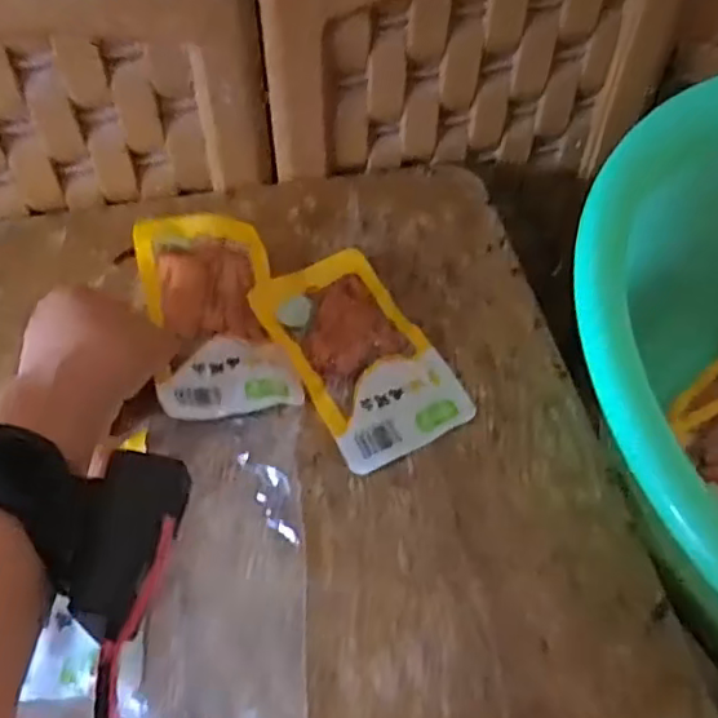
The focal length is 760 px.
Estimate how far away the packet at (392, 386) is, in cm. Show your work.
Edges: (308, 267), (420, 449)
Physical size: about 12.8 cm
Size in the image = sqrt((420 - 308)^2 + (449 - 267)^2) = 214 px
Depth = focal length * physical size / size in the image = 760 * 12.8 / 214 = 45.5 cm
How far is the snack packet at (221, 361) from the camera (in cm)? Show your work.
Edges: (202, 215), (233, 416)
Physical size: about 12.3 cm
Size in the image = sqrt((233 - 202)^2 + (416 - 215)^2) = 203 px
Depth = focal length * physical size / size in the image = 760 * 12.3 / 203 = 46.0 cm
